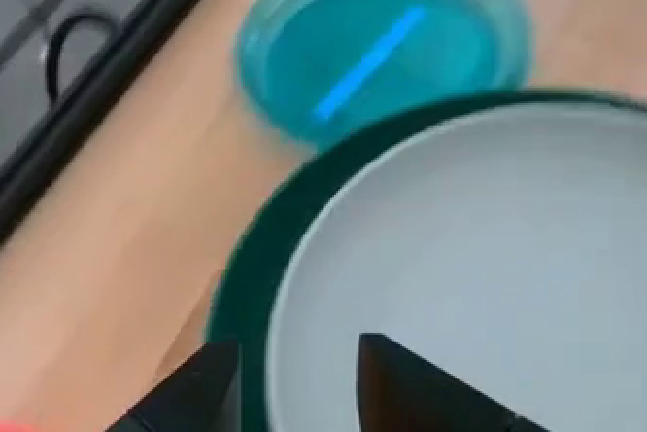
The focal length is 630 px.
> How far do the fingertips need to slide left or right to match up with the translucent bright blue plate at (x=389, y=32)?
[A] right by 74 millimeters
[B] left by 74 millimeters
[A]
> how much further forward from fingertips to the translucent bright blue plate at (x=389, y=32)
[A] 193 millimeters
[B] 433 millimeters
[C] 648 millimeters
[D] 289 millimeters
[D]
> Find how much the translucent bright blue plate at (x=389, y=32) is above or below the end effector axis, per the wrist camera.
[A] down by 57 millimeters
[B] up by 57 millimeters
[B]
